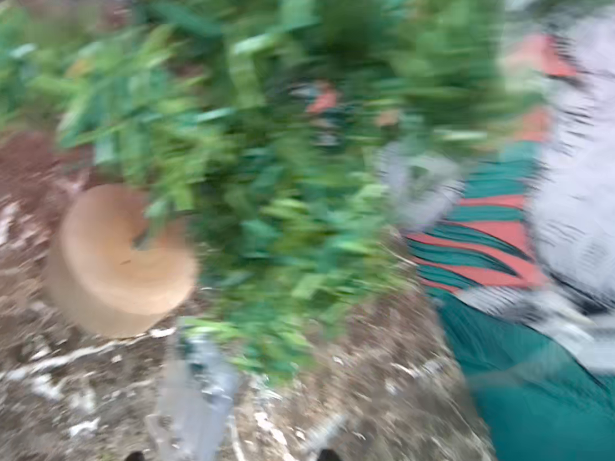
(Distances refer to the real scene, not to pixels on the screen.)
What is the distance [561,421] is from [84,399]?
0.689 meters

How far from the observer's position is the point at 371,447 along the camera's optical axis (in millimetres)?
421

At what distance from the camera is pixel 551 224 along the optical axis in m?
0.712

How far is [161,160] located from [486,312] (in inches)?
29.03

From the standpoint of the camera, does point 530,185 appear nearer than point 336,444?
No

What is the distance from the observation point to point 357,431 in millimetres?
414

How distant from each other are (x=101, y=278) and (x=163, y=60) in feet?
0.564

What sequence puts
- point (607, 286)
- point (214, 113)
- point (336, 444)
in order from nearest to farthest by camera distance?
point (214, 113) → point (336, 444) → point (607, 286)

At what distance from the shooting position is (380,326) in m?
0.563

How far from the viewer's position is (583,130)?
2.354 feet

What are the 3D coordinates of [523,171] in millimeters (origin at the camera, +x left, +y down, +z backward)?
(-363, -92, -760)

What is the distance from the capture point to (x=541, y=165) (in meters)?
0.743

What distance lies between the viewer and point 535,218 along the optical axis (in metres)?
0.731

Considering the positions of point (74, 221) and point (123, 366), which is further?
point (123, 366)

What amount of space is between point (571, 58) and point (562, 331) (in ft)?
1.407

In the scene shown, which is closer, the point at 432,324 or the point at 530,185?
the point at 432,324

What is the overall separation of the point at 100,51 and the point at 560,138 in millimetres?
792

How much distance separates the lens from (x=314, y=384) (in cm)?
40.3

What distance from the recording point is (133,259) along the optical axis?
256 mm

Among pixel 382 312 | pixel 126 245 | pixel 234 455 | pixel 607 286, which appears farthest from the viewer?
pixel 607 286

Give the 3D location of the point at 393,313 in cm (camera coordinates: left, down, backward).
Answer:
(-12.4, 12.1, -60.8)

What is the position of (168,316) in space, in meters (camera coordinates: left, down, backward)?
(0.124, 0.072, -0.311)

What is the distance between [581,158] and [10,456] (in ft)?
2.710
